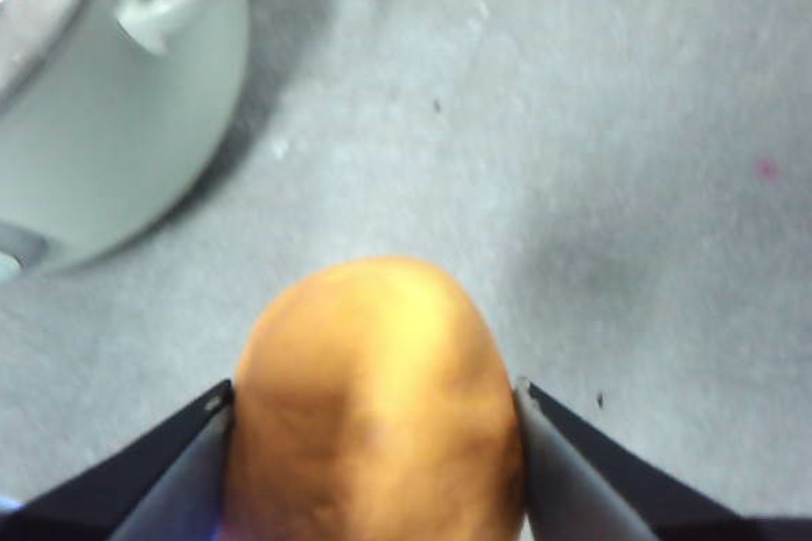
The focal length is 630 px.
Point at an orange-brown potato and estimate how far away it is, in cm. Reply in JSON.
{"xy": [374, 440], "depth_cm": 9.4}
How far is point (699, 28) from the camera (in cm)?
31.3
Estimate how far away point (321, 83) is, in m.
0.346
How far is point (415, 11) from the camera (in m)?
0.343
